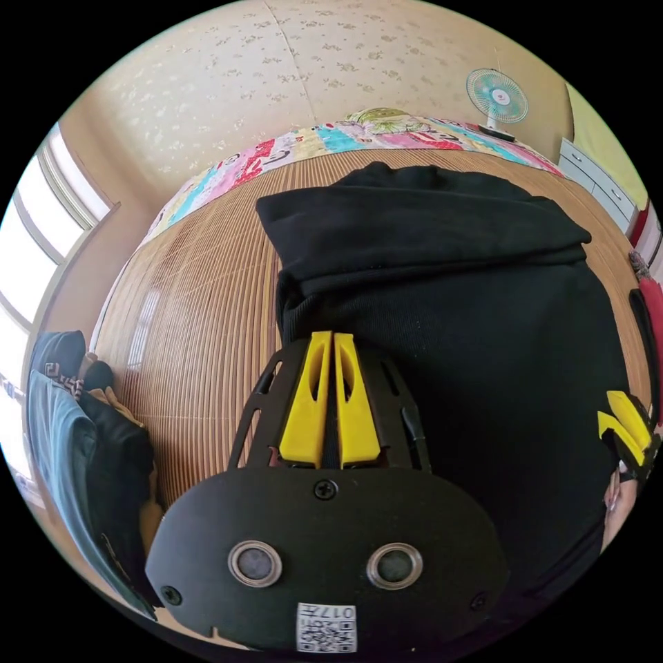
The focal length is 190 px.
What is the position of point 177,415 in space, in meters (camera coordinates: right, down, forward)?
(-0.215, 0.104, 0.200)

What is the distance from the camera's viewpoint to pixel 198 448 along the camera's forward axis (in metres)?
0.177

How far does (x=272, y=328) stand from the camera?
0.754ft

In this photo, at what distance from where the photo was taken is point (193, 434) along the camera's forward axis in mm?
186

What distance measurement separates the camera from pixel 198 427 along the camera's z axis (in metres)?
0.188

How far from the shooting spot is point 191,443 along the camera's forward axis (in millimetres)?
181

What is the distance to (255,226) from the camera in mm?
344

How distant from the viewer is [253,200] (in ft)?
1.353

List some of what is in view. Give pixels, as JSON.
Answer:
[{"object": "black shirt", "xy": [455, 291]}]

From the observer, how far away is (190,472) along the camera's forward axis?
165mm
